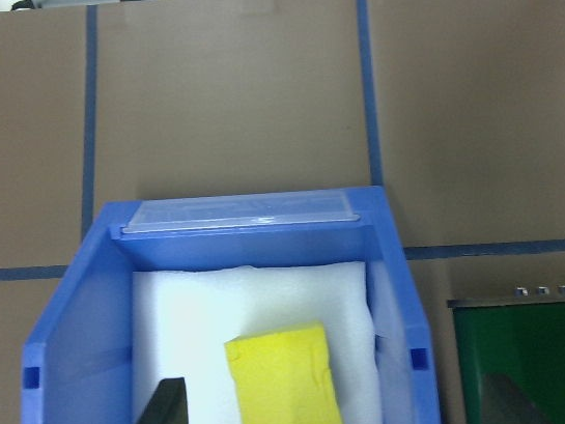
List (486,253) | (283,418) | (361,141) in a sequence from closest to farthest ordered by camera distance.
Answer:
(283,418) → (486,253) → (361,141)

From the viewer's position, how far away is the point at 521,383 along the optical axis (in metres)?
0.29

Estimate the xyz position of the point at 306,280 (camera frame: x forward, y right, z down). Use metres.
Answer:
(0.348, 0.017, 0.050)

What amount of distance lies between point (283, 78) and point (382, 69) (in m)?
0.09

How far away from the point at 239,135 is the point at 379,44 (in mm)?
144

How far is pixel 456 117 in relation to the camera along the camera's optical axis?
395mm

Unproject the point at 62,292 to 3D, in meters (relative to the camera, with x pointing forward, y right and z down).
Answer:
(0.276, -0.125, 0.046)

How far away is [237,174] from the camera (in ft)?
1.31

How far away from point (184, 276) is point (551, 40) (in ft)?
1.18

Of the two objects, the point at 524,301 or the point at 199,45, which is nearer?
the point at 524,301

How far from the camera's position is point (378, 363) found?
324 millimetres

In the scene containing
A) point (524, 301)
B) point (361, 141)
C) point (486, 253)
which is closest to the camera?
point (524, 301)

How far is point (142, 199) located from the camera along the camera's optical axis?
15.87 inches

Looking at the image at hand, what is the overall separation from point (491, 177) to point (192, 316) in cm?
25.8

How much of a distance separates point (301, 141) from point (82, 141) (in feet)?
0.62

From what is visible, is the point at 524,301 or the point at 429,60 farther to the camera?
the point at 429,60

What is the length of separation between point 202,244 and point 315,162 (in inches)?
4.81

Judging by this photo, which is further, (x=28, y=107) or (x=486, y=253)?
(x=28, y=107)

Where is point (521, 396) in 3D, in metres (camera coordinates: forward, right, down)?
(0.123, 0.063, 0.048)

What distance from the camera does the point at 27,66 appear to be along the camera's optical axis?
0.43 meters

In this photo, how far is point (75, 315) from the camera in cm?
27.6

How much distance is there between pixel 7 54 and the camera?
1.442 ft

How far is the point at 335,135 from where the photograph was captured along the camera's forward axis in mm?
401
